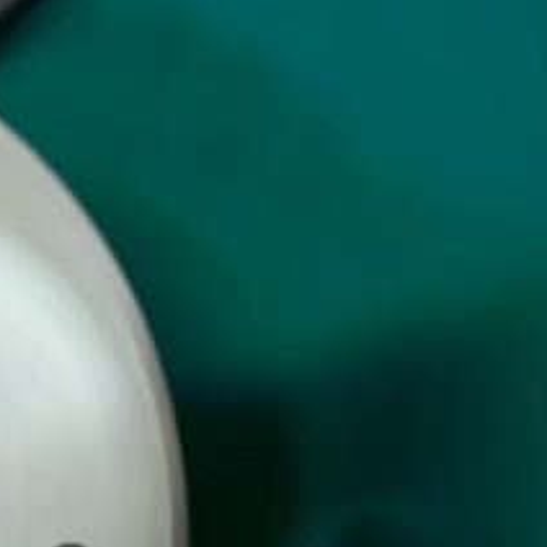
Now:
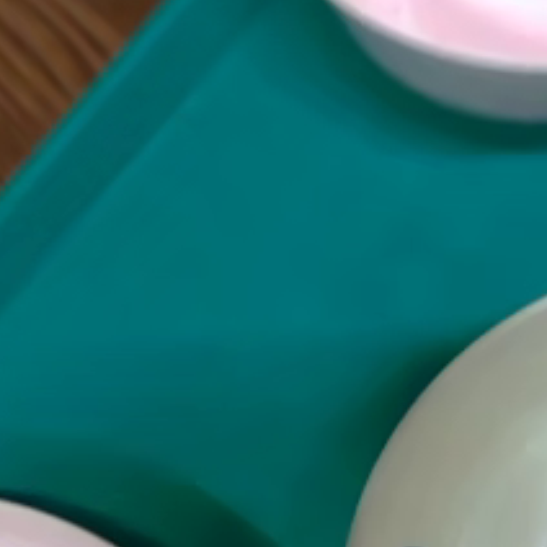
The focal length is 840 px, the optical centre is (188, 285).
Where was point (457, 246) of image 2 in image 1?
out of view
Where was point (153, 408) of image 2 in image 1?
out of view
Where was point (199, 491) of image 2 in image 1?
out of view
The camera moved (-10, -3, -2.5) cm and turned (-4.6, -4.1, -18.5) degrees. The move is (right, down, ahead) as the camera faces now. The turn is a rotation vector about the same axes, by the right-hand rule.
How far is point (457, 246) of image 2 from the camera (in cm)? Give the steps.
Match in image 1: out of view, so can't triangulate
Depth: about 18.8 cm
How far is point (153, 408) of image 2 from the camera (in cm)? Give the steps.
Match in image 1: out of view, so can't triangulate
Depth: about 19.6 cm
